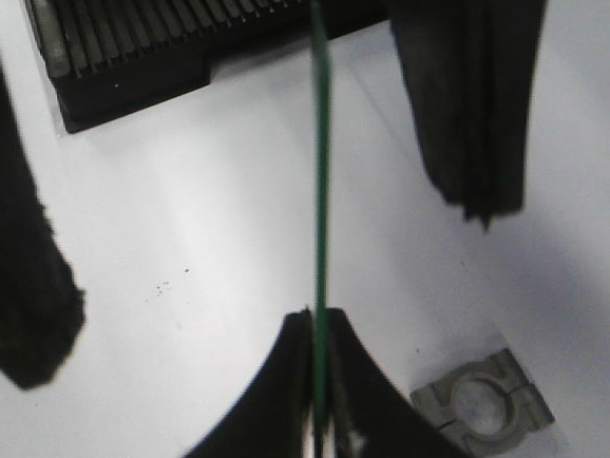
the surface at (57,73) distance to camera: 0.293 m
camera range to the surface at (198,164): 0.309 m
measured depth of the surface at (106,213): 0.296 m
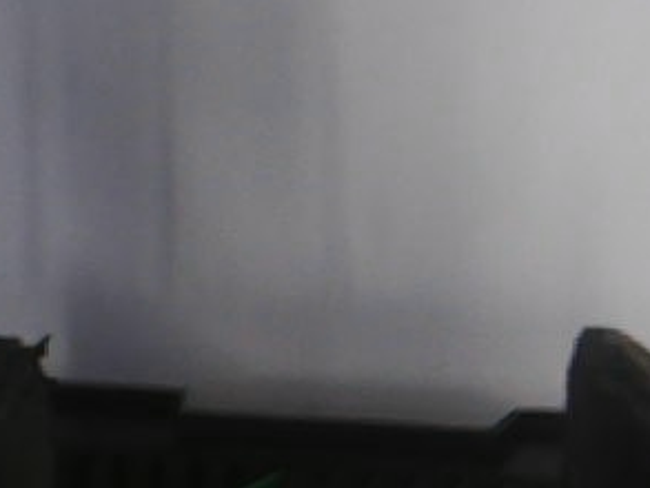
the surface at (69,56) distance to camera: 0.298 m
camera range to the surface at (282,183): 0.288 m
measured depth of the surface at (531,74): 0.273 m
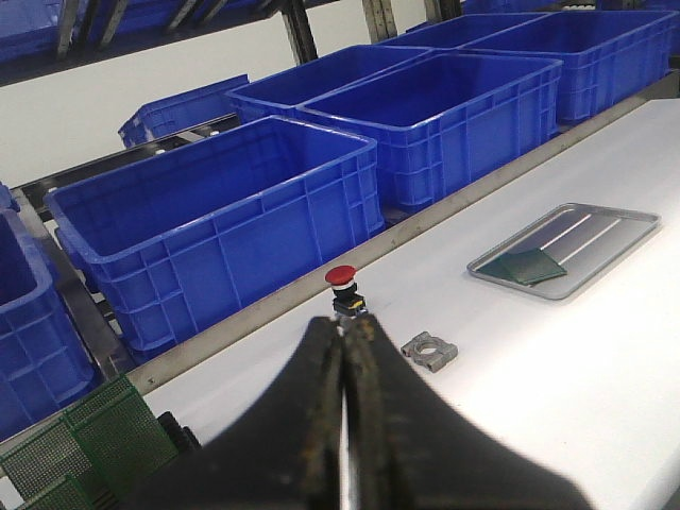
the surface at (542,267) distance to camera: 0.674 m
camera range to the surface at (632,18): 1.184 m
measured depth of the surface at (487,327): 0.595 m
